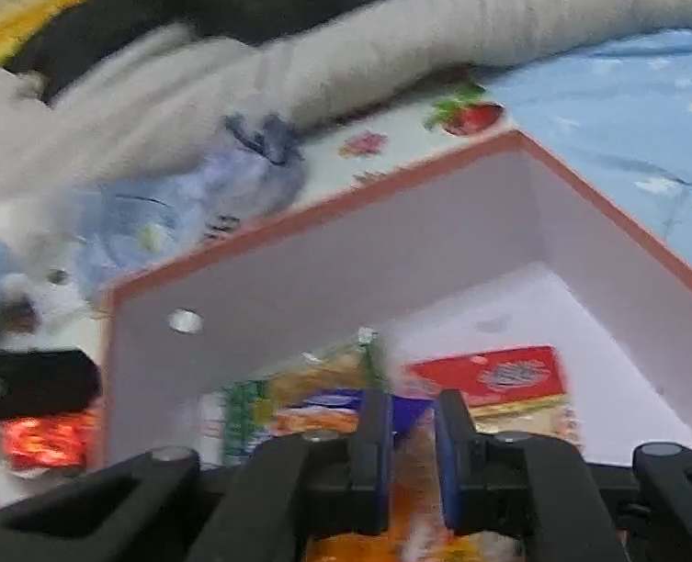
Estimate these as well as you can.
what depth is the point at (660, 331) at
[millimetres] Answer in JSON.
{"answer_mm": 354}

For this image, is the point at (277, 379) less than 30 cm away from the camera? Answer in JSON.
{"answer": false}

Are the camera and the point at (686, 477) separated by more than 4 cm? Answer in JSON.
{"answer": true}

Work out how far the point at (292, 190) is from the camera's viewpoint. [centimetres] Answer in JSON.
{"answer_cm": 68.6}

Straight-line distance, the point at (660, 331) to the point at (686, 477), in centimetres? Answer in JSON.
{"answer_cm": 30.4}

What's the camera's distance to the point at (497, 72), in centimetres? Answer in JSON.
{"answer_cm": 78.7}

